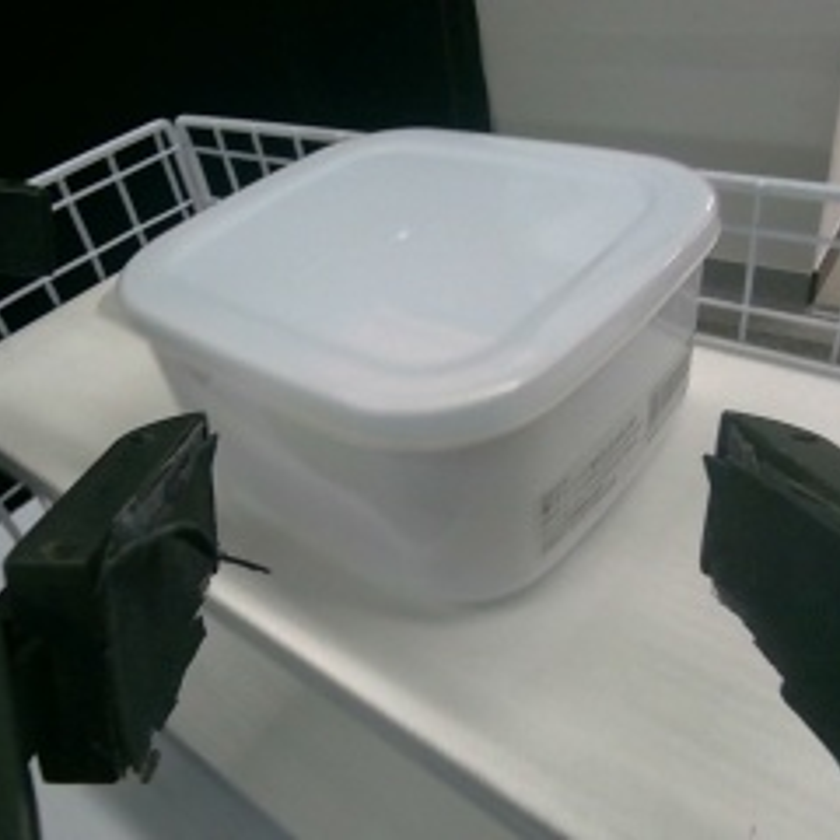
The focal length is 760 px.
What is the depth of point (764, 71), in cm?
136.4
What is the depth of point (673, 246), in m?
0.16
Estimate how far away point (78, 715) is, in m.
0.07
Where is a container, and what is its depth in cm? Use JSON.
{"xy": [418, 316], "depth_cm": 15.6}
